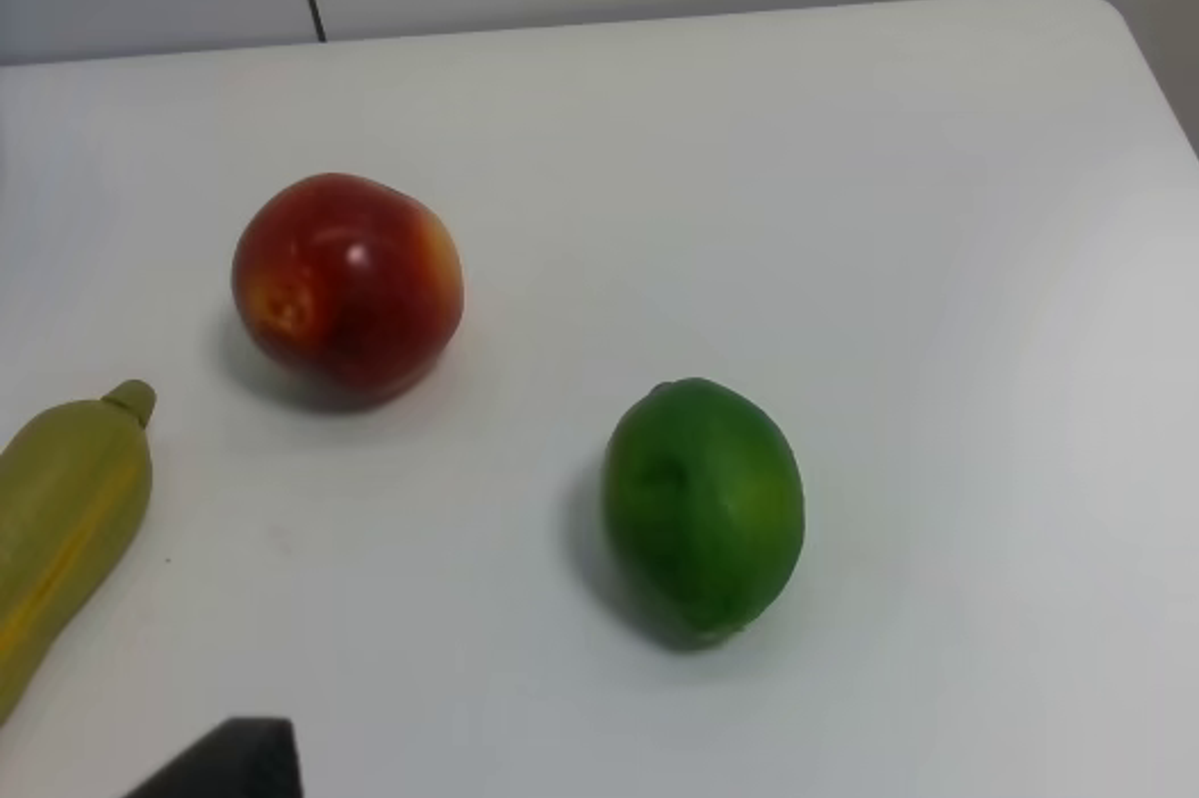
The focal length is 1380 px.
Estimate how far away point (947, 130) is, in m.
0.644
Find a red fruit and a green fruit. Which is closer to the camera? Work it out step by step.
Red fruit: pixel (349, 287), depth ≈ 47.9 cm
Green fruit: pixel (704, 508), depth ≈ 42.2 cm
Comparison: 42.2 < 47.9
Closer: green fruit
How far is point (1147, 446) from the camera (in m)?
0.519
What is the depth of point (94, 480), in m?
0.465
